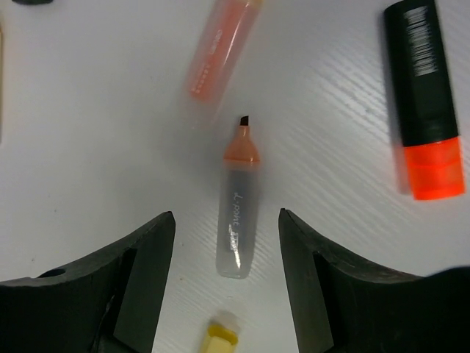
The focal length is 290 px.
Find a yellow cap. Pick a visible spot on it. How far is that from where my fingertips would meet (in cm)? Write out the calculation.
Where the fingertips would meet: pixel (226, 216), depth ≈ 14.9 cm
Yellow cap: pixel (221, 340), depth ≈ 19.9 cm
Ahead = object depth - fingertip depth = 19.9 - 14.9 = 5.0 cm
Right of the fingertips ≈ -0.5 cm
Down from the fingertips ≈ 9.2 cm
Straight-line distance = √(ahead² + right² + down²) = √(5.0² + (-0.5)² + 9.2²) = 10.5 cm
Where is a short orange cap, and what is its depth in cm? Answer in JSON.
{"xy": [435, 163], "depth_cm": 15.1}
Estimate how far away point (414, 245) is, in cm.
17.7
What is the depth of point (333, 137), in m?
0.170
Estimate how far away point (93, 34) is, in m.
0.177
